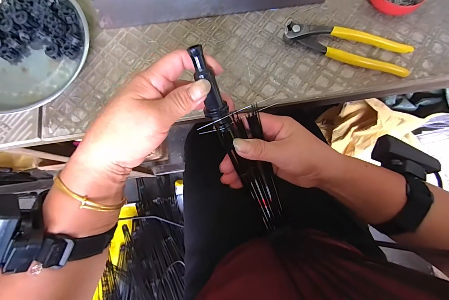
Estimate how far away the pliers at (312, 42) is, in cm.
31.0
